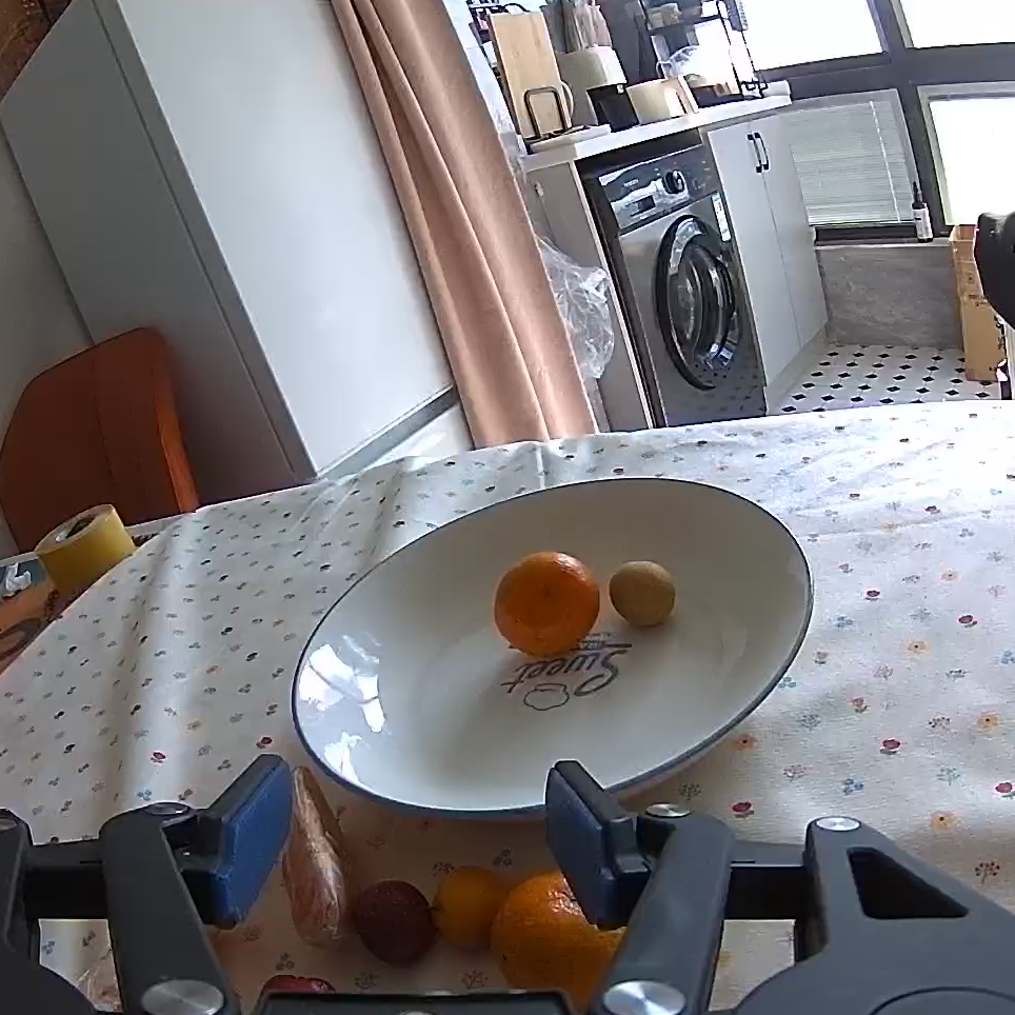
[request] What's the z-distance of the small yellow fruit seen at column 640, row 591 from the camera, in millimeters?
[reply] Close to 312 millimeters.
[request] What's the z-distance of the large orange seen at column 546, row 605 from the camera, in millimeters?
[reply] Close to 315 millimeters.
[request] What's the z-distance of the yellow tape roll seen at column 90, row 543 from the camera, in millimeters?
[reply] Close to 606 millimeters.
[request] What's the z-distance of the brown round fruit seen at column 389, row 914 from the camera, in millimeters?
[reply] Close to 221 millimeters.
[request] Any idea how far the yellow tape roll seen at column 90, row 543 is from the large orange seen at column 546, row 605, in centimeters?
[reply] 43.4 centimeters
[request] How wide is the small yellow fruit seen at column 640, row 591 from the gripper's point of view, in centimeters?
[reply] Close to 2.8 centimeters.
